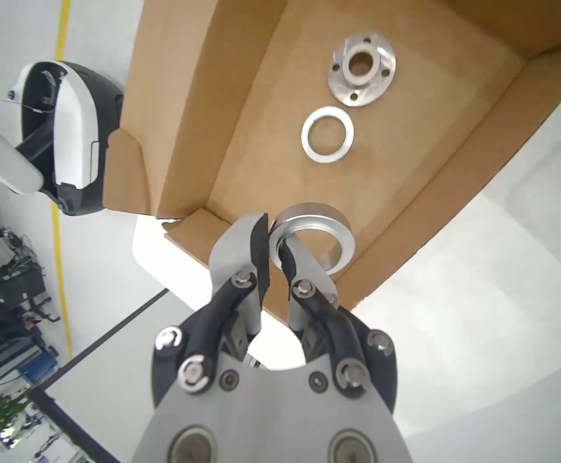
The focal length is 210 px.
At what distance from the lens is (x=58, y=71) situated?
82.5 centimetres

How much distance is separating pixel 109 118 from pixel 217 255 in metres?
1.227

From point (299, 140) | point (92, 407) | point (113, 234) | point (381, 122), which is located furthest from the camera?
point (113, 234)

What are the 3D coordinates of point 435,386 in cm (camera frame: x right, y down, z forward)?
(22.5, 21.0, 27.1)

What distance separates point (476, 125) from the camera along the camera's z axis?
0.161 metres

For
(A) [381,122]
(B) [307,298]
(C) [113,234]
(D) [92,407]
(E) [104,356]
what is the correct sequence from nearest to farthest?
(B) [307,298]
(A) [381,122]
(D) [92,407]
(E) [104,356]
(C) [113,234]

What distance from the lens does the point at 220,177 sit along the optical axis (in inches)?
10.56

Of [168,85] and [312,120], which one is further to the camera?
[168,85]

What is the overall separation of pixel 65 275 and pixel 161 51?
2.837 meters

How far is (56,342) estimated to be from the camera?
3.015 metres

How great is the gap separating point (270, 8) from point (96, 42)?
152.0 cm

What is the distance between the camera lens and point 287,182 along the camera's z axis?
0.239m

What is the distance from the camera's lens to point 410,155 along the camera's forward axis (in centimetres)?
18.7

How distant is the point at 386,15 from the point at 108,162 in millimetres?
373

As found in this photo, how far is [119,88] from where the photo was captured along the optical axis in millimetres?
1067

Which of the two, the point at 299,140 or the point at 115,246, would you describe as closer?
the point at 299,140

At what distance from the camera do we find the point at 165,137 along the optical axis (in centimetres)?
23.4

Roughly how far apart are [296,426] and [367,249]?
0.211m

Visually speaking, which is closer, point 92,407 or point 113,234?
point 92,407

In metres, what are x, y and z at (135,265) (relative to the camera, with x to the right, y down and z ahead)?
(-1.091, 0.239, 1.617)

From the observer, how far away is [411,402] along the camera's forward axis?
297 mm

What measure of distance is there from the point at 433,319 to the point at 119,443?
54.4 centimetres

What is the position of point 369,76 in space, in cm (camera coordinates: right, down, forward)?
(7.7, -12.7, 16.1)
